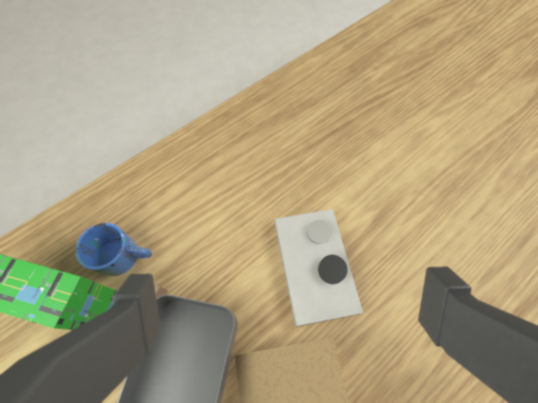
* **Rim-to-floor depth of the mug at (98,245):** 6.0cm
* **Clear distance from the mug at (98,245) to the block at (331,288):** 21.3cm
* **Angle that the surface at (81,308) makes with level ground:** 90°
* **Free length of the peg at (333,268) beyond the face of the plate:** 1.3cm
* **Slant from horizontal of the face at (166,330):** 0°
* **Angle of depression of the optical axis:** 65°
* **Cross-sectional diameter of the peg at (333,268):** 4.7cm
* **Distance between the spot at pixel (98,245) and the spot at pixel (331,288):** 40.4cm
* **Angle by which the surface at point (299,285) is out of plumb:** 90°
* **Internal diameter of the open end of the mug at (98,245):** 6.8cm
